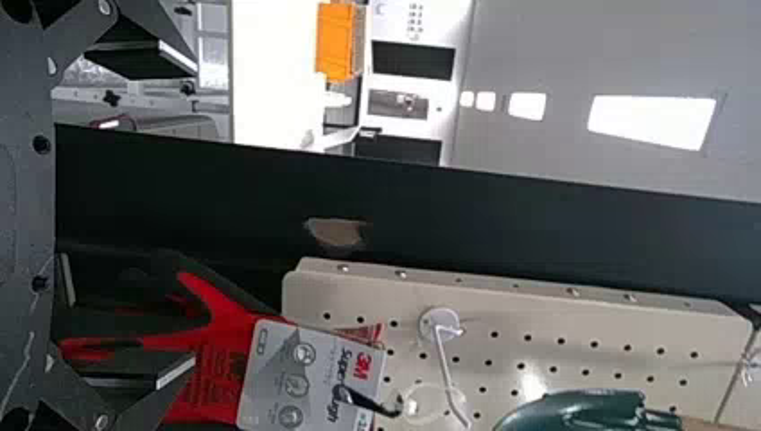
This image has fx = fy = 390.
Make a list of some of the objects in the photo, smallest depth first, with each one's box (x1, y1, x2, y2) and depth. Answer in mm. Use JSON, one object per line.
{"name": "white pegboard hook", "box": [418, 307, 472, 429], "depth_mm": 329}
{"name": "beige metal pegboard", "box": [284, 259, 752, 429], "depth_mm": 336}

